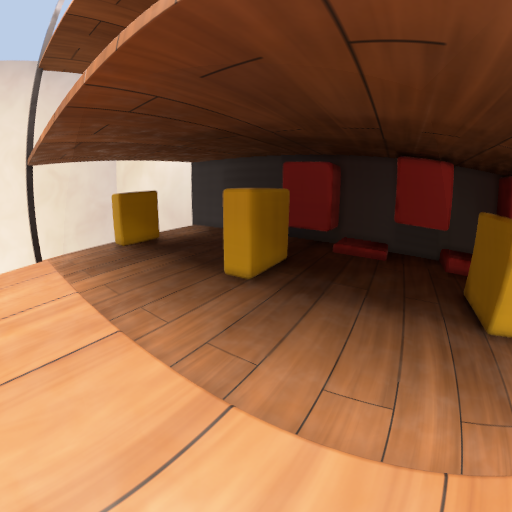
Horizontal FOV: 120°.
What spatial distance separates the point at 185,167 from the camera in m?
1.582

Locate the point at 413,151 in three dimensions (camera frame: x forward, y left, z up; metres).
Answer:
(0.651, -0.527, 0.349)

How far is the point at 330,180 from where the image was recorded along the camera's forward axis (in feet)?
2.920

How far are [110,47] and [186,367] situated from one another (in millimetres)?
427

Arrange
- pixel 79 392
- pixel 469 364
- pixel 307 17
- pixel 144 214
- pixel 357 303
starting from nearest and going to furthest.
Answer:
pixel 79 392 < pixel 307 17 < pixel 469 364 < pixel 357 303 < pixel 144 214

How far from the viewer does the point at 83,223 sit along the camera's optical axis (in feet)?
7.432

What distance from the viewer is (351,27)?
0.460ft

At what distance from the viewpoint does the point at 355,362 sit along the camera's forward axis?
328mm

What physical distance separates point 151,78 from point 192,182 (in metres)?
1.286

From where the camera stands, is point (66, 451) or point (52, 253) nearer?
point (66, 451)

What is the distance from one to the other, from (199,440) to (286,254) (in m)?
0.752

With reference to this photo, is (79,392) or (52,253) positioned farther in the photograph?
(52,253)

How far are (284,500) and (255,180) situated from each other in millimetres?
1277

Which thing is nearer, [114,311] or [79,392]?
[79,392]

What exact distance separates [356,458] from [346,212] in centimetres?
105.1

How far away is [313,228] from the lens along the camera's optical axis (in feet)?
3.205

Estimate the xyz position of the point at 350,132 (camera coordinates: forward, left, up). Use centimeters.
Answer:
(55.8, -24.9, 32.6)

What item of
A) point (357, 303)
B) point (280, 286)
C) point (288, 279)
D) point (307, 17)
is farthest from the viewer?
point (288, 279)

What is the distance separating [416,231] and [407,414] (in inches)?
34.39

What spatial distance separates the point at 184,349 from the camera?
361 mm

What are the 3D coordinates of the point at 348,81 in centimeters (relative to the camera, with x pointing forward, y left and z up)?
(26.2, -12.8, 24.1)

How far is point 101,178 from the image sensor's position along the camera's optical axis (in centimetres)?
234.8

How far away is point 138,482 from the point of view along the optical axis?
0.227ft
